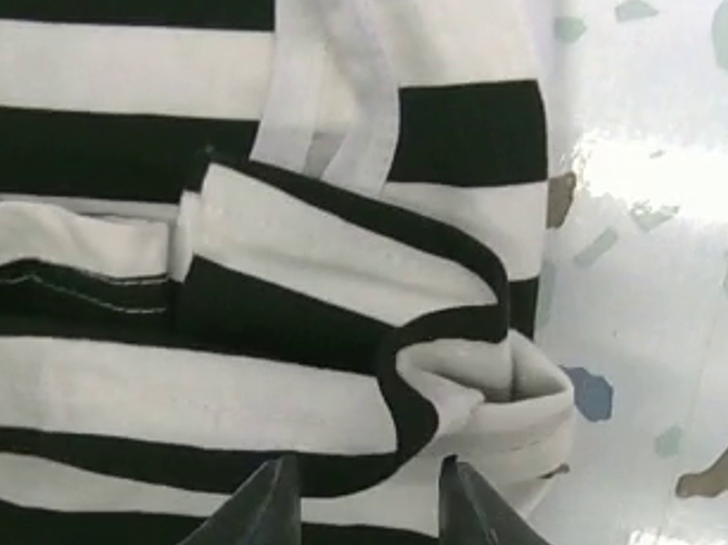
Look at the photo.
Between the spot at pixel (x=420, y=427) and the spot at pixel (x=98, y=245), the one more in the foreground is the spot at pixel (x=420, y=427).
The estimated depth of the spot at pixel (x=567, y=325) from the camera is 20.5 centimeters.
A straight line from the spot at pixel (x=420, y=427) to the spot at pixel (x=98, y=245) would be 7.9 centimeters long.
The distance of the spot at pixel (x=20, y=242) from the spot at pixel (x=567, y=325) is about 11.9 centimeters.
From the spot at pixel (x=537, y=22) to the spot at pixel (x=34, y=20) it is 11.2 centimeters.
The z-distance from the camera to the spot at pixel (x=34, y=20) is 21.7 centimeters.
